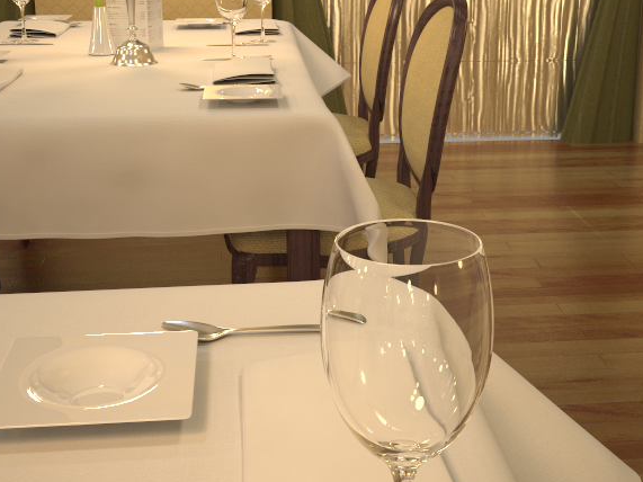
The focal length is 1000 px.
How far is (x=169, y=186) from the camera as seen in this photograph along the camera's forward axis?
1.97 metres

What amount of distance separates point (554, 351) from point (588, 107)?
257cm

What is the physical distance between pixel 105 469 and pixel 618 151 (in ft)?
14.7

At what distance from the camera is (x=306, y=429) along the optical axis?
746 millimetres

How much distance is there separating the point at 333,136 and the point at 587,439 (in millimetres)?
1052

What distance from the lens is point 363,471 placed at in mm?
683

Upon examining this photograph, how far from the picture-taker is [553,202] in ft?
13.2

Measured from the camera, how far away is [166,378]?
0.81m

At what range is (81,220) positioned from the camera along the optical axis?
198 cm

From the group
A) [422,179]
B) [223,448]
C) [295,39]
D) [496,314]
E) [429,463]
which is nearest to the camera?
[429,463]

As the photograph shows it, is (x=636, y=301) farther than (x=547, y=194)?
No

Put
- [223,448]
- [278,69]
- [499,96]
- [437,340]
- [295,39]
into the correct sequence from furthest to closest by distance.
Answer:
[499,96] > [295,39] > [278,69] > [223,448] > [437,340]

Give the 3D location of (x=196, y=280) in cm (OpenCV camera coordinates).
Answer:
(-40, 13, 320)

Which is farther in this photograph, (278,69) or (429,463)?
(278,69)

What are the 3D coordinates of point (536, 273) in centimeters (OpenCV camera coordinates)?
(70, 10, 325)

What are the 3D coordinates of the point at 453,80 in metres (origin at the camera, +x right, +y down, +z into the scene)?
(0.29, -0.35, 2.14)

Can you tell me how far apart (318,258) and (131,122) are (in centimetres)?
47

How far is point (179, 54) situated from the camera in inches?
108

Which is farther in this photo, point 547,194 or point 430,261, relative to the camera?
point 547,194

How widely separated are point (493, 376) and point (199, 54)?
74.9 inches

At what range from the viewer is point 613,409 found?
238cm

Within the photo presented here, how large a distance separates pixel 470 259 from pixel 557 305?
260 cm

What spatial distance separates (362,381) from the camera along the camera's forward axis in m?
0.48
